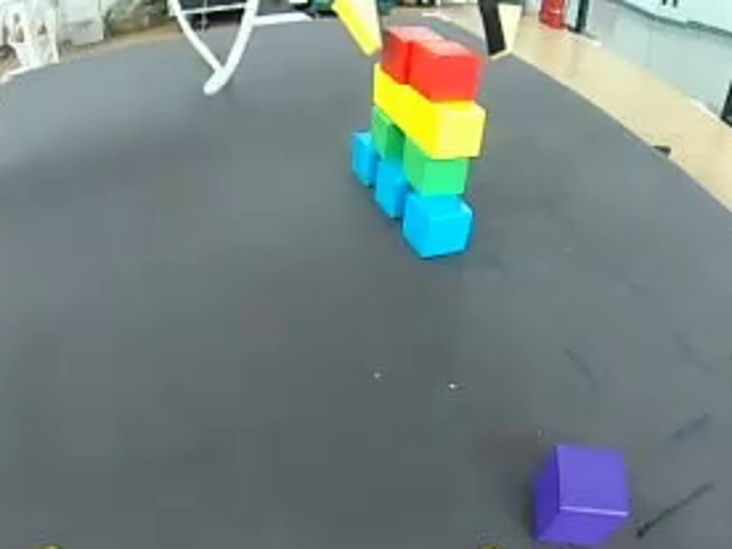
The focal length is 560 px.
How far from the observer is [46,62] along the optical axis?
2432 millimetres

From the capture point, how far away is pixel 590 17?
400.0 centimetres

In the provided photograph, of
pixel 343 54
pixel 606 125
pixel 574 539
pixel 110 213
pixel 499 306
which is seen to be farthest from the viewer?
pixel 343 54

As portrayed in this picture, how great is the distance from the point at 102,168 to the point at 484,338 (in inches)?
13.07

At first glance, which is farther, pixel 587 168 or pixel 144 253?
pixel 587 168

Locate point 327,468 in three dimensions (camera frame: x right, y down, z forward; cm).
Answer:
(-1.5, 8.1, 22.5)

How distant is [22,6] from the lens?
1.70m

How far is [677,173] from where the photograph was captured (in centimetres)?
48.1

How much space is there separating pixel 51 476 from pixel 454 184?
0.27 m

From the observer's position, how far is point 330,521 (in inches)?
8.09

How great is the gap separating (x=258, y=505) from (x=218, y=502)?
0.055ft

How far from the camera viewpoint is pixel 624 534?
20.4 cm

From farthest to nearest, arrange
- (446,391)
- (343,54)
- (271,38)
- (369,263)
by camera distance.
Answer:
1. (271,38)
2. (343,54)
3. (369,263)
4. (446,391)

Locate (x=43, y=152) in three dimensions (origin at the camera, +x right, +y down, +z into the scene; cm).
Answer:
(-29.3, -12.5, 45.4)

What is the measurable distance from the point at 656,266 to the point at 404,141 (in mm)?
193

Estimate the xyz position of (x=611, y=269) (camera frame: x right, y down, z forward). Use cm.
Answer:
(16.3, -0.8, 34.9)

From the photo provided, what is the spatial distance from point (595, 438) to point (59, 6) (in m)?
4.18

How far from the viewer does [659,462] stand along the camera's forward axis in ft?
0.77

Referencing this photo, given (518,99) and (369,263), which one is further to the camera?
(518,99)

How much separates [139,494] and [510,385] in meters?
0.18

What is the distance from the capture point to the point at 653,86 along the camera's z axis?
10.133 ft

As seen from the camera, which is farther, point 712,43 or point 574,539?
point 712,43

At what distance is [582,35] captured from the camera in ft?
12.74
